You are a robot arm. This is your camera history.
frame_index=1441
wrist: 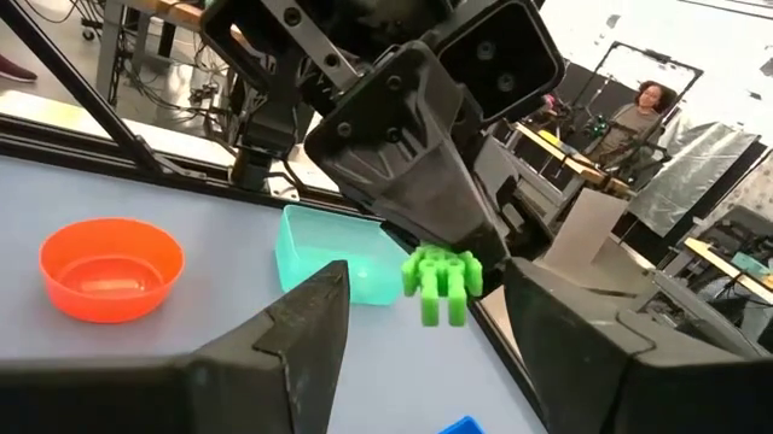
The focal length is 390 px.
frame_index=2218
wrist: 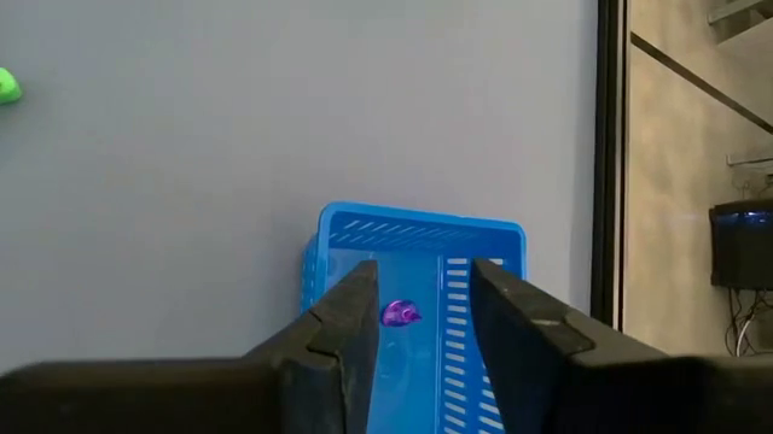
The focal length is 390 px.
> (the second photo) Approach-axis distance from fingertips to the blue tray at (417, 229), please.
88 mm.
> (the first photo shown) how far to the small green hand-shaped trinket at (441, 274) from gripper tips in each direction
5 mm to the right / 1 mm up / 2 mm forward.
